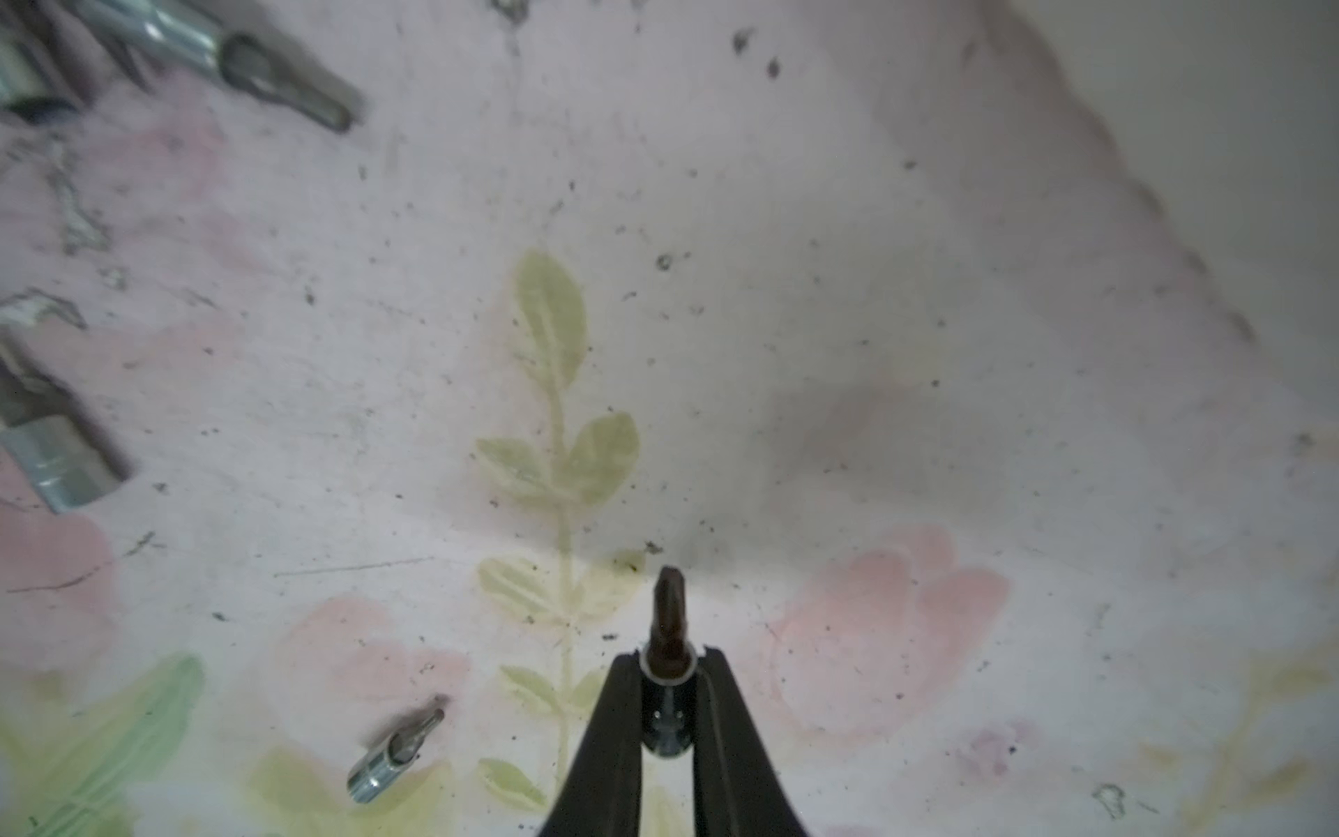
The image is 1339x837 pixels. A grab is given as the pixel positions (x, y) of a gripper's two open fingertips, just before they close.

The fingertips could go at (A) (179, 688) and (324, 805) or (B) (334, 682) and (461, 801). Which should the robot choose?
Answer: B

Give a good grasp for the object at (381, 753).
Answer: [[339, 729], [435, 776]]

